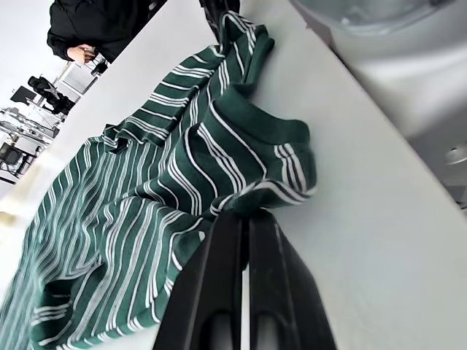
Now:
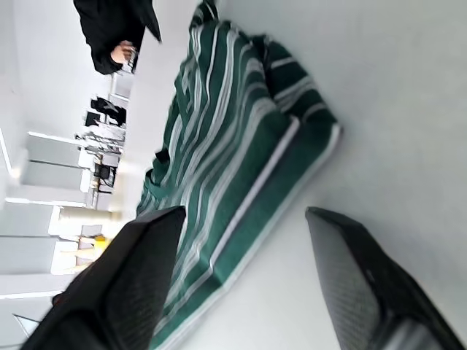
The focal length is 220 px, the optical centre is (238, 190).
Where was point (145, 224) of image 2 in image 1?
on the gripper
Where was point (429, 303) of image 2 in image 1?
on the gripper
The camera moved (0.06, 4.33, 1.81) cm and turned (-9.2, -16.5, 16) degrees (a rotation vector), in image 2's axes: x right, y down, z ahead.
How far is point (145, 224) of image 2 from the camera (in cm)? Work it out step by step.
In image 1: it moves with the camera, so can't triangulate
Depth by eye ≈ 6.9 cm
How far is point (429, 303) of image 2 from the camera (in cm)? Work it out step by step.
In image 1: it moves with the camera, so can't triangulate
Depth by eye ≈ 5.6 cm
